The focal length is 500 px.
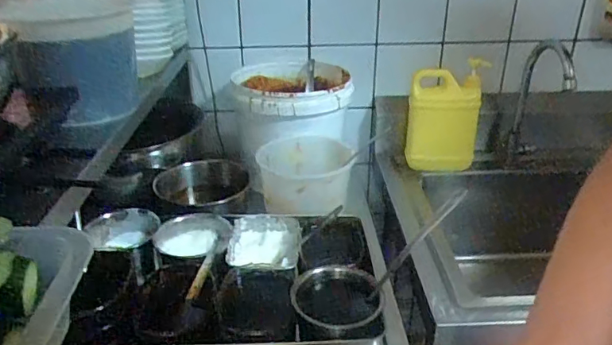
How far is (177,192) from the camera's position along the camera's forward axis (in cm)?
98.6

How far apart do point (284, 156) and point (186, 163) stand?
0.633ft

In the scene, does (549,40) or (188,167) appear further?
(549,40)

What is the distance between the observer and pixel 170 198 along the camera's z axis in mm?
991

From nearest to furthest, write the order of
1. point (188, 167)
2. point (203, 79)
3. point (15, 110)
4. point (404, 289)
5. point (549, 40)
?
point (15, 110), point (404, 289), point (188, 167), point (549, 40), point (203, 79)

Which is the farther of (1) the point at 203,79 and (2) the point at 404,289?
(1) the point at 203,79

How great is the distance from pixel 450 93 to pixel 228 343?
716 mm

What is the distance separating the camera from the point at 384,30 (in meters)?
1.107

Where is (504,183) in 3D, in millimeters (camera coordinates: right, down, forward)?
(450, 24, 1140)

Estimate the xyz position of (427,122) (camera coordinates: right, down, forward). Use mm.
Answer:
(253, -105, 1048)

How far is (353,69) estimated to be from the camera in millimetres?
1133

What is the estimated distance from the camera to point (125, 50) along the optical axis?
690mm

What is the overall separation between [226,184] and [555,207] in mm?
775

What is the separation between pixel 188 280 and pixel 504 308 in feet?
1.488

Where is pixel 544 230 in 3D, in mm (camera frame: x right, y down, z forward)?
(571, 138, 1206)

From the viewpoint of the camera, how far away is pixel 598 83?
113.9cm

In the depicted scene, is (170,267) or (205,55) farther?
(205,55)

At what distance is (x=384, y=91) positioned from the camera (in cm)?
116.6

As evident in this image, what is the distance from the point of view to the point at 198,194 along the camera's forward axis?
100.4 centimetres

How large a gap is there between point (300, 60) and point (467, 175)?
1.526ft

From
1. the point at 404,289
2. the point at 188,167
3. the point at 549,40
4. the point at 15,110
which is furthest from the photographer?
the point at 549,40

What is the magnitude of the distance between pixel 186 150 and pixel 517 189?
745 mm

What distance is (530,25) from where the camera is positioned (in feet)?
3.574
